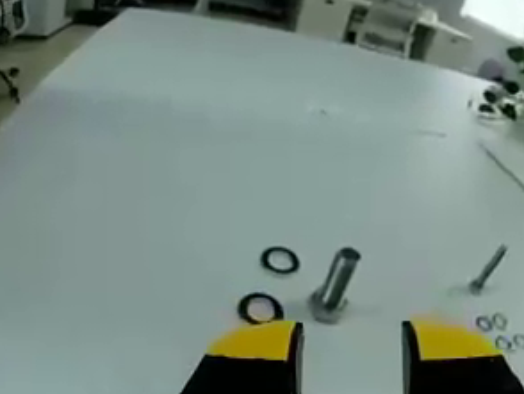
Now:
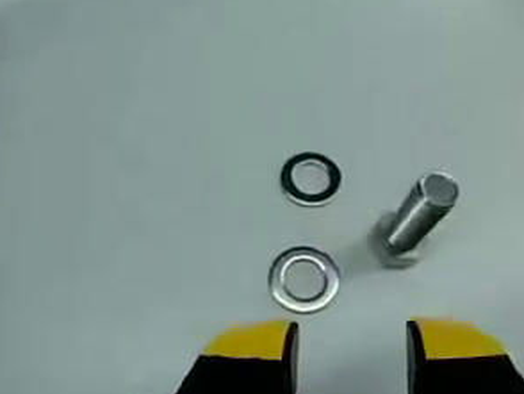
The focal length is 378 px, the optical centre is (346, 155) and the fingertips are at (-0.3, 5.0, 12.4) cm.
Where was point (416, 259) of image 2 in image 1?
[339, 317]
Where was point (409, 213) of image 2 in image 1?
[333, 274]
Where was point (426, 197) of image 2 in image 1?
[342, 258]
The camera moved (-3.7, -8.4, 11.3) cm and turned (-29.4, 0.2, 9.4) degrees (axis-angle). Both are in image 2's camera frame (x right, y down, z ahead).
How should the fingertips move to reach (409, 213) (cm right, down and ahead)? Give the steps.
Match in image 1: (333, 274)
Lens distortion: small
With the camera's turn undone = (333, 274) rotated by (29.4, -0.2, -9.4) degrees = (335, 77)
Disparity in y = 77 − 213 = -136 px
Pixels from centre = 77 − 155 = -78 px
Depth = (focal length × move down − pixels from centre × move ahead) / disparity = (378 × (-8.4) − (-78) × 11.3) / (-136) = (-3175.2 − (-881.4)) / (-136) = -2293.8 / (-136) = 16.9 cm
Right of the camera = (x − centre x) × depth / focal length = (409 − 346) × 16.9 / 378 = 2.8 cm
Down from the camera = (y − centre y) × depth / focal length = (213 − 155) × 16.9 / 378 = 2.6 cm
From the fingertips = (right, down, depth) − fingertips = (2.8, 2.6, 16.9) − (-0.3, 5.0, 12.4) = (3.1, -2.4, 4.5) cm
Between the fingers? no
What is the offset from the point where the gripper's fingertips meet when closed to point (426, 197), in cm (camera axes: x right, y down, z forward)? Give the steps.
Match in image 1: (342, 258)
Lens distortion: small
With the camera's turn undone = (342, 258) rotated by (29.4, -0.2, -9.4) degrees = (341, 60)
Disparity in y = 60 − 197 = -137 px
Pixels from centre = 60 − 155 = -95 px
Depth = (focal length × move down − pixels from centre × move ahead) / disparity = (378 × (-8.4) − (-95) × 11.3) / (-137) = (-3175.2 − (-1073.5)) / (-137) = -2101.7 / (-137) = 15.3 cm
Right of the camera = (x − centre x) × depth / focal length = (426 − 346) × 15.3 / 378 = 3.2 cm
Down from the camera = (y − centre y) × depth / focal length = (197 − 155) × 15.3 / 378 = 1.7 cm
From the fingertips = (right, down, depth) − fingertips = (3.2, 1.7, 15.3) − (-0.3, 5.0, 12.4) = (3.5, -3.3, 2.9) cm
Between the fingers? no
